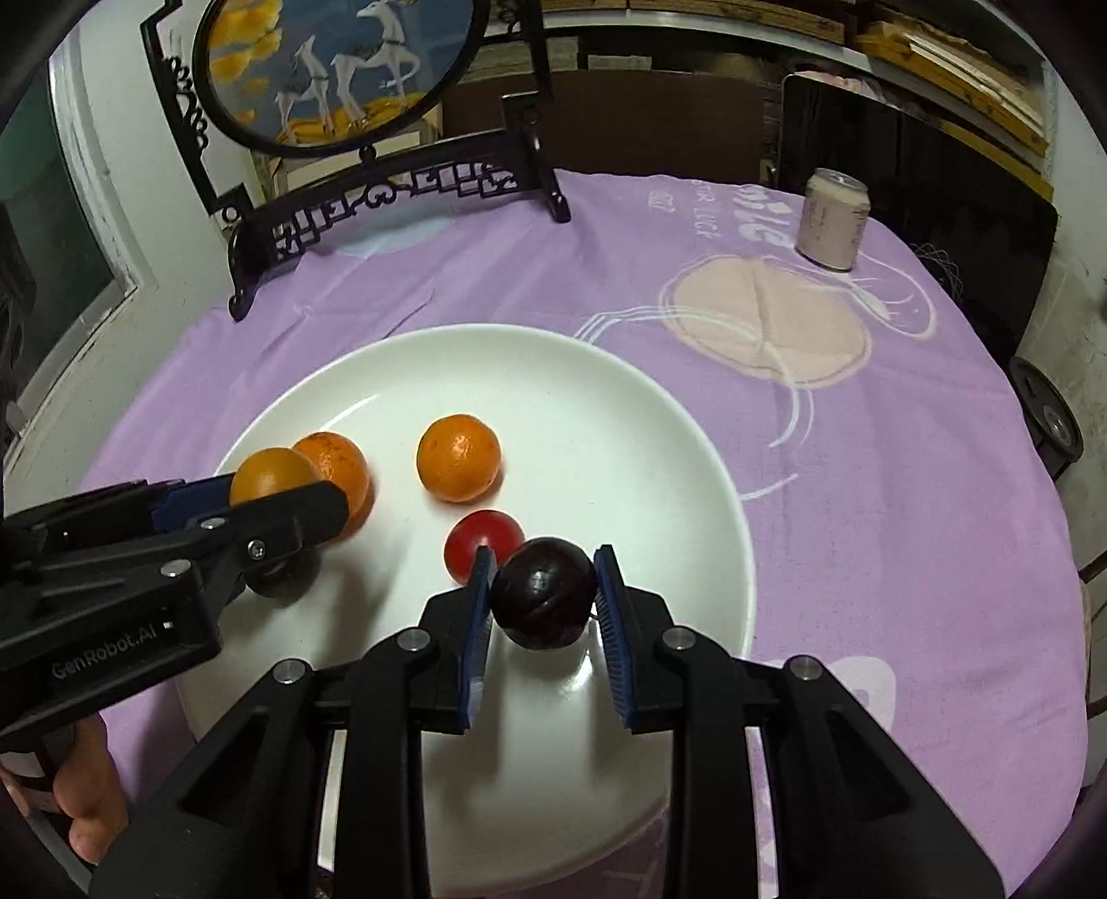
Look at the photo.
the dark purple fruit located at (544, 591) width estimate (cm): 2.7
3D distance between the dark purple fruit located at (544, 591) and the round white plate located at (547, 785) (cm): 8.0
